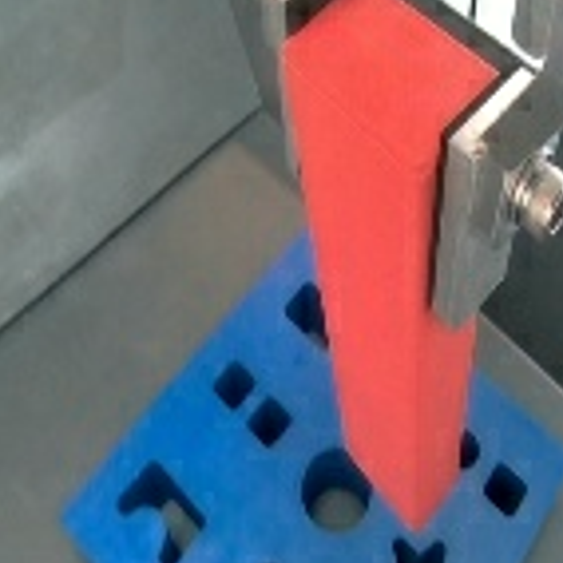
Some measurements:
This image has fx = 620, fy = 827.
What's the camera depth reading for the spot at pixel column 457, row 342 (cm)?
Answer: Approximately 16.7 centimeters.
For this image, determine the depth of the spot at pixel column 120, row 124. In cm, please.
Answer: Roughly 55.4 centimeters.
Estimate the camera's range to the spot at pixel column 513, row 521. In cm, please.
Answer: Looks like 35.6 centimeters.
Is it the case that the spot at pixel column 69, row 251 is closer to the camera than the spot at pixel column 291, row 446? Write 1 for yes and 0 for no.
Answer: 0
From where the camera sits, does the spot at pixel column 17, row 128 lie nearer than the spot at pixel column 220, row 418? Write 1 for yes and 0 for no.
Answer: 0
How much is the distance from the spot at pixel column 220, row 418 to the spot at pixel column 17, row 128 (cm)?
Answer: Roughly 25.5 centimeters in a straight line.
